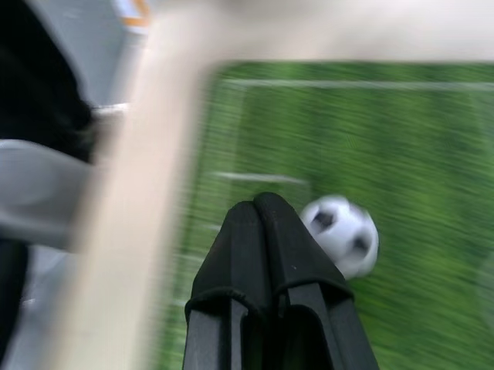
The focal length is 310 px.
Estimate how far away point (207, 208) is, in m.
0.125
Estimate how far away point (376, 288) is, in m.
0.101
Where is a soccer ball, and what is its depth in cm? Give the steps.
Location: (342, 227)
Edge pixels: (320, 199), (373, 266)
Size in the image = sqrt((373 - 320)^2 + (266 - 199)^2) = 85 px
Real size: about 2.8 cm
Depth = focal length * real size / size in the image = 310 * 2.8 / 85 = 10.2 cm
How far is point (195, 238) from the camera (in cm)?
11.7
